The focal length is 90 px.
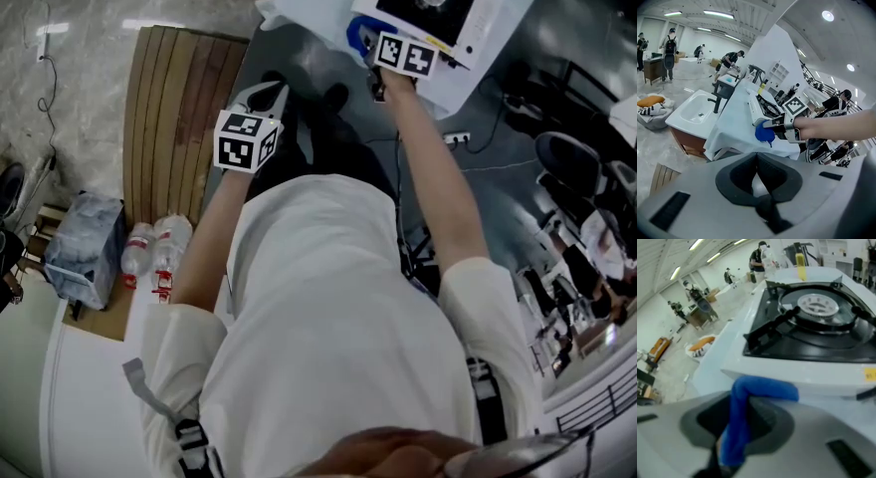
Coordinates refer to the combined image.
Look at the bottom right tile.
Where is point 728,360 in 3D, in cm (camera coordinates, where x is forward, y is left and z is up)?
(10.9, 3.7, -0.3)

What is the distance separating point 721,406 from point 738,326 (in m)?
0.249

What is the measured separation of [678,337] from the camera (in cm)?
307.4

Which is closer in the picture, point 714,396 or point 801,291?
point 714,396

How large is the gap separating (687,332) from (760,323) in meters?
4.610

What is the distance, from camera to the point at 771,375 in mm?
84

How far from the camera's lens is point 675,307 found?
2.829 metres

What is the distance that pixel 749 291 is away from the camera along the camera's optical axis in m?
3.454

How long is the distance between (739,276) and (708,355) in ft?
23.136

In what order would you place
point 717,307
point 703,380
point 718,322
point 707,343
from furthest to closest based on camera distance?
point 717,307 > point 718,322 > point 707,343 > point 703,380

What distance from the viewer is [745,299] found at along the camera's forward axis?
297.2 cm

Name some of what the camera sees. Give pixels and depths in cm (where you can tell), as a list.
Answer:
- blue cloth (739, 414): 9.3 cm
- portable stove (822, 318)

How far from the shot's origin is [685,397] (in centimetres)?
136.7

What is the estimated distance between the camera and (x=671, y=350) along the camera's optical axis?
2767 millimetres

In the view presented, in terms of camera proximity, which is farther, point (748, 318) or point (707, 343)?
point (707, 343)

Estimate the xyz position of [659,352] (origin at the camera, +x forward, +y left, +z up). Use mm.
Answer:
(2700, 4805, 136)

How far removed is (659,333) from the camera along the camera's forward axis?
2718mm

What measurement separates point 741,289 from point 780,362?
15.721 feet
